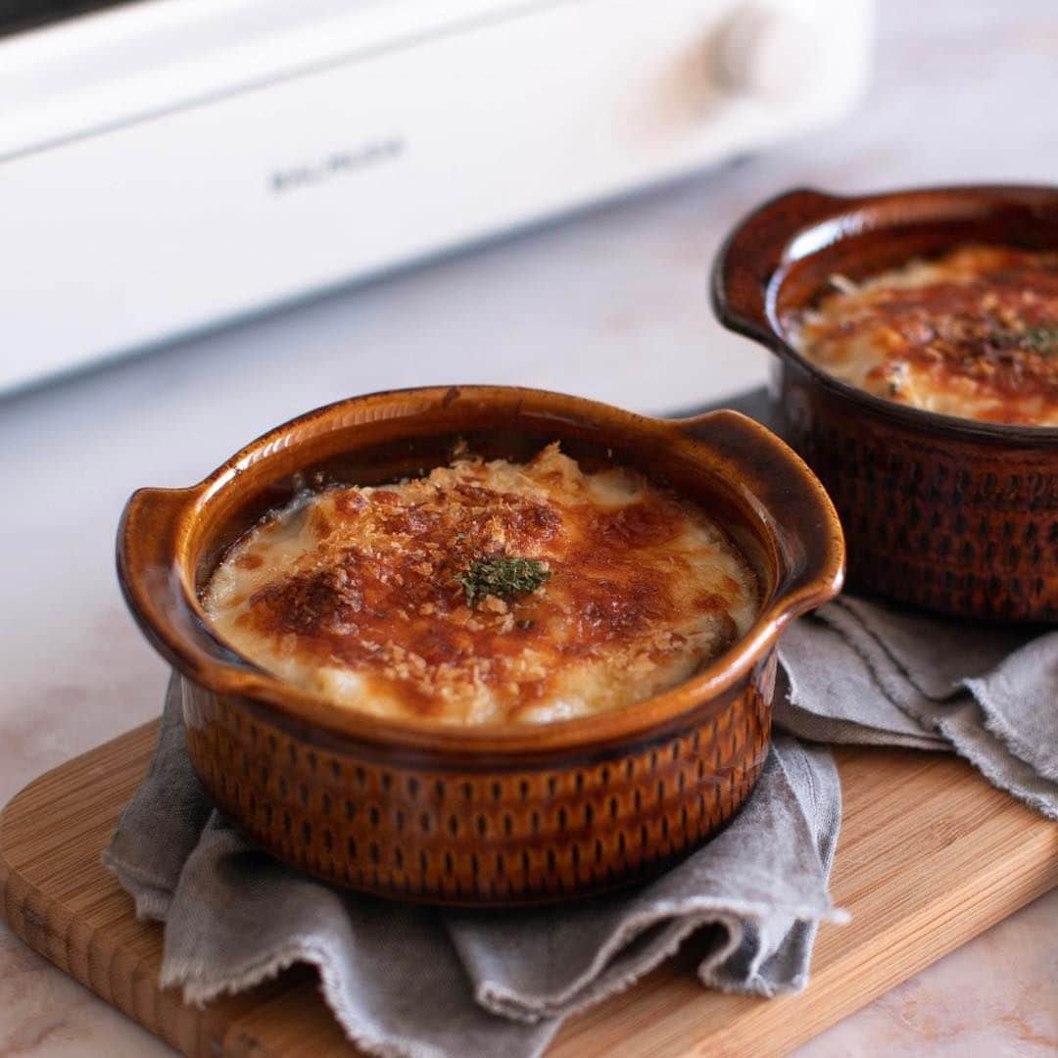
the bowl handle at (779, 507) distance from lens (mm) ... 631
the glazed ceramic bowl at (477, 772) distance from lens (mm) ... 567
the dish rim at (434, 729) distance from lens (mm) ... 561
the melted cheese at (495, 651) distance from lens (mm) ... 606
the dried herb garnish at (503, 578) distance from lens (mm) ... 624
